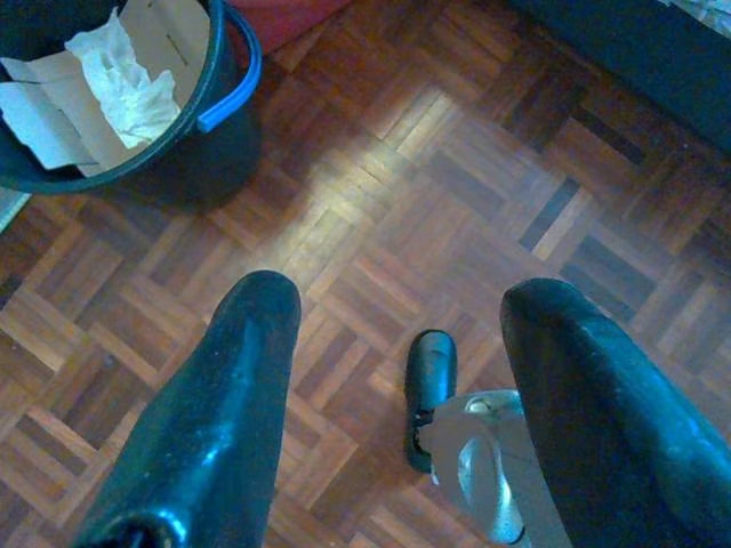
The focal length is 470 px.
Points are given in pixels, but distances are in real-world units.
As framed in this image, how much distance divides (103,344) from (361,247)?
422 millimetres

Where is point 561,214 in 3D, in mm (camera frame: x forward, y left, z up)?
(685, -287, 93)

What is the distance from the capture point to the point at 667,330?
67.6cm

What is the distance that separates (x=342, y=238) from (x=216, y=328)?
0.621 meters

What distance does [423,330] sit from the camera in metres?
0.680

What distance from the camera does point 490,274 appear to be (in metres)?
0.683

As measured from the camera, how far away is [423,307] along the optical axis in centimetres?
68.2

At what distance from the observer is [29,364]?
703 millimetres

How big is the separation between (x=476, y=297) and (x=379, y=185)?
221 millimetres

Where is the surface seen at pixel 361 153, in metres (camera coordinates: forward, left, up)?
(0.696, 0.012, 0.186)

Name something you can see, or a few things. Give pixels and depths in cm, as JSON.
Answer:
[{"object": "floor", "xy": [456, 171], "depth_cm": 69.0}]

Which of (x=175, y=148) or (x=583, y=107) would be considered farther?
(x=583, y=107)

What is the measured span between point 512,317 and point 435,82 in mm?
675

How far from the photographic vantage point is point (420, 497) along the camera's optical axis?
2.186 feet

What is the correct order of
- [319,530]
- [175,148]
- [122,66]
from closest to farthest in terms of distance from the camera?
[175,148] < [122,66] < [319,530]

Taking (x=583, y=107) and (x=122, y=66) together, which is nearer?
(x=122, y=66)

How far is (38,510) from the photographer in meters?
0.687

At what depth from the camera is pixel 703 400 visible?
2.199 feet
